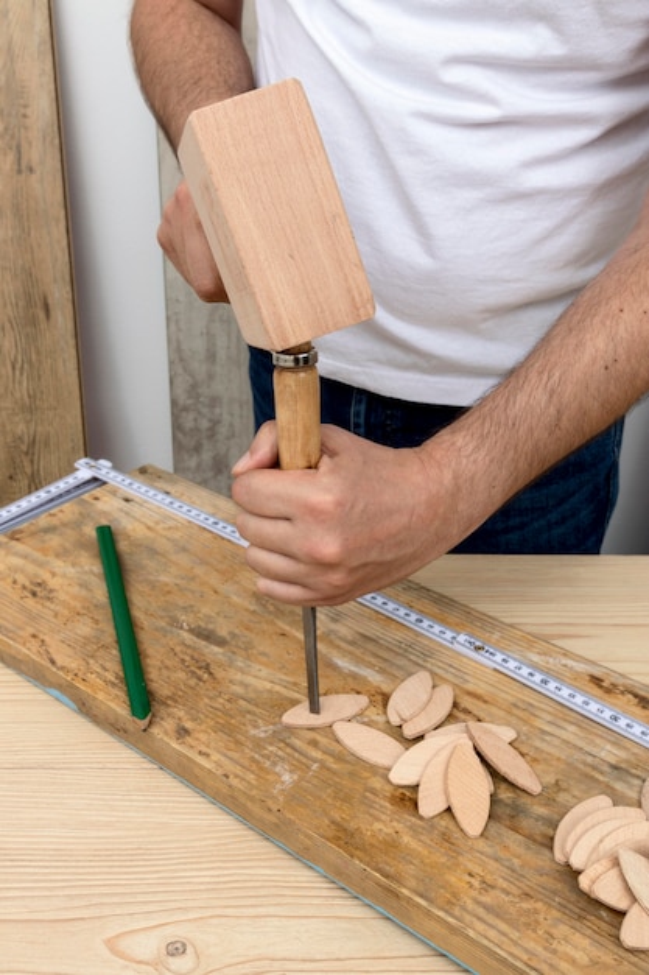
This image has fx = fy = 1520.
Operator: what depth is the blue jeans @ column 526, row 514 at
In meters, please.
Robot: 1.281 m.
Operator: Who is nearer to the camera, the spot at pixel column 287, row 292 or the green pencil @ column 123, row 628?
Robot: The spot at pixel column 287, row 292.
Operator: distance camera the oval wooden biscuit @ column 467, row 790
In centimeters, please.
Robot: 90.8 cm.
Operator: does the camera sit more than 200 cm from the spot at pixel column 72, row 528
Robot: No.
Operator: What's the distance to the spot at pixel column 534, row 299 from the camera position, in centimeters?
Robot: 117.2 cm.
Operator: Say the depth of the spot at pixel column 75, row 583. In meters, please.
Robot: 1.109 m.
